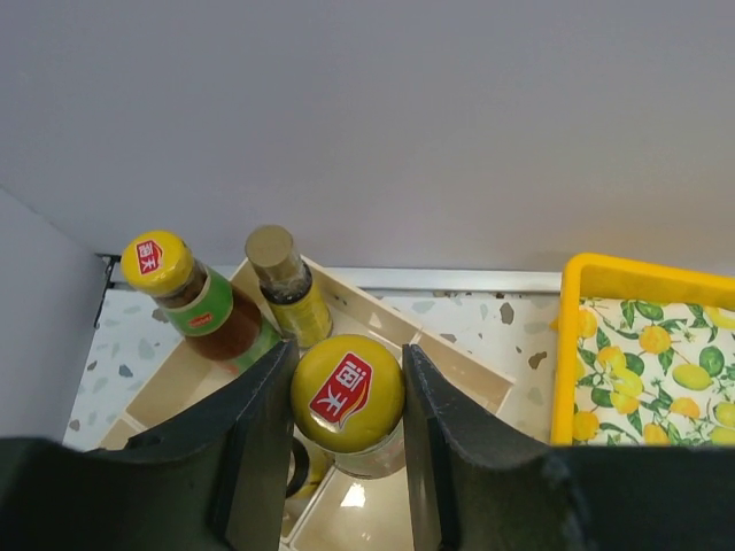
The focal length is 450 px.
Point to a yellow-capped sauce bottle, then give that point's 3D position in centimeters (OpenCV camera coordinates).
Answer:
[347,396], at (-0.7, 3.1, 11.7)

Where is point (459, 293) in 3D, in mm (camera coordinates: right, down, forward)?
(82, 14, 432)

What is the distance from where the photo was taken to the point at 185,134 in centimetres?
28.8

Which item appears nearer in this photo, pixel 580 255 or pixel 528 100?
pixel 528 100

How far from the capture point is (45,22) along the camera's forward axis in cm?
21.8

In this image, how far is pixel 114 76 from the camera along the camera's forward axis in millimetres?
247

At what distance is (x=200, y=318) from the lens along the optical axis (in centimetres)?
25.6

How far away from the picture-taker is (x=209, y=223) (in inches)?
15.26

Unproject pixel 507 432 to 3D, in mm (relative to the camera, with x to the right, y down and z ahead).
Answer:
(23, 27, 79)

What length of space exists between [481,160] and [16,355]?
0.402 meters

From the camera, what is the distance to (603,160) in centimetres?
28.6

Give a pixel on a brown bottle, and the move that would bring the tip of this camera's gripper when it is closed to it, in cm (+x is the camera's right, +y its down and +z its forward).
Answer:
(213, 309), offset (-8.5, -0.7, 11.0)

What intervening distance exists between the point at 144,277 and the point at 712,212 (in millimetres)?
383

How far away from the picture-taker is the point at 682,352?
0.345m

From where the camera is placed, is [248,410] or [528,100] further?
[528,100]

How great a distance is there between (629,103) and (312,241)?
0.264 metres

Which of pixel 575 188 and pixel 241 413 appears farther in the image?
pixel 575 188

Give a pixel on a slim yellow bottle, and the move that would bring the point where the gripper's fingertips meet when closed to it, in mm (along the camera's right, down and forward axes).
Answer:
(287, 287), offset (-48, -19, 140)

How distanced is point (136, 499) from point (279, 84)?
0.240 meters

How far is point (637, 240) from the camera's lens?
1.217 feet
